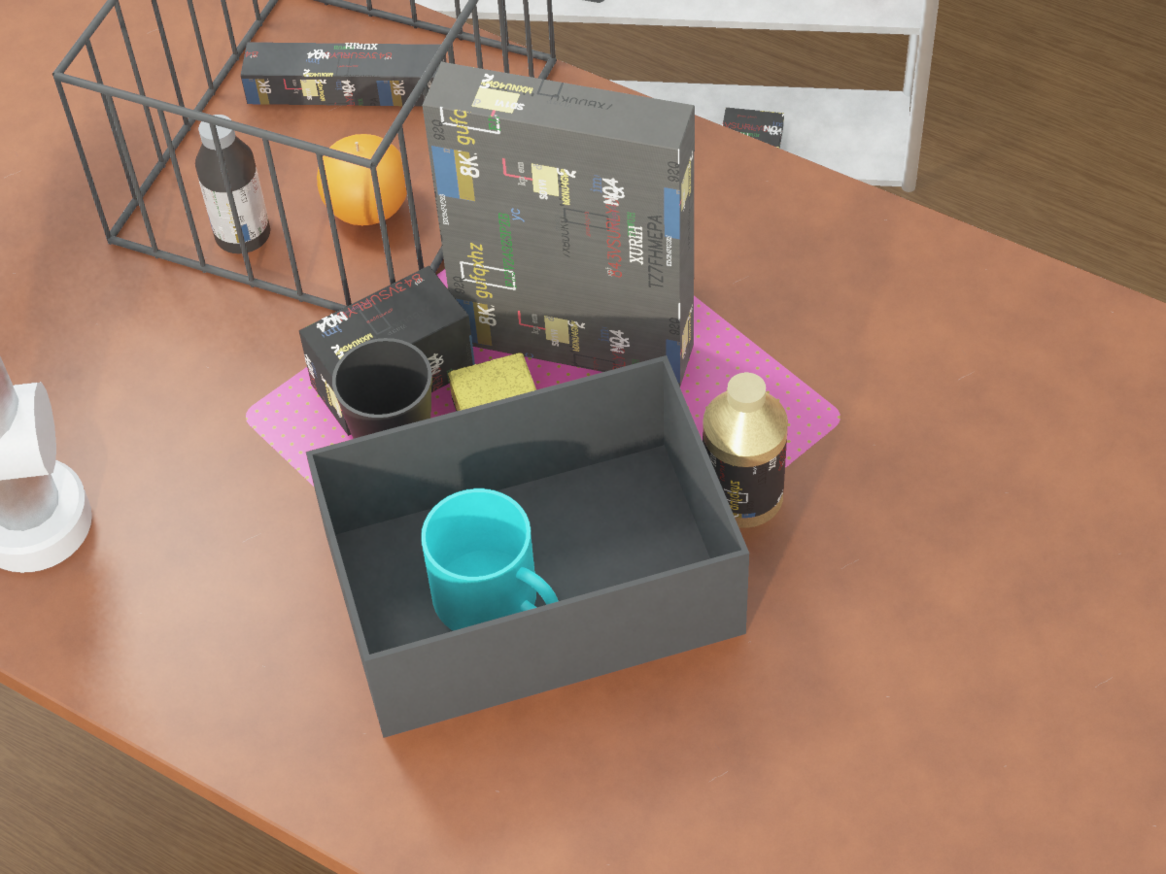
Query: Which has the lower depth value, the box @ <334, 73> or the mug @ <479, 550>?
Result: mug
Query: I'd like the distance from the camera to the bottle @ <747, 448>. Use metres. Leave out the unit.
Result: 1.72
Query: Along the viewing direction, how far away is the cup @ <383, 386> in metres? Leave out the unit.
Result: 1.83
Query: Give the depth of the point at <90, 146> relative to the camera. Use metres. Leave out the unit.
Result: 2.09
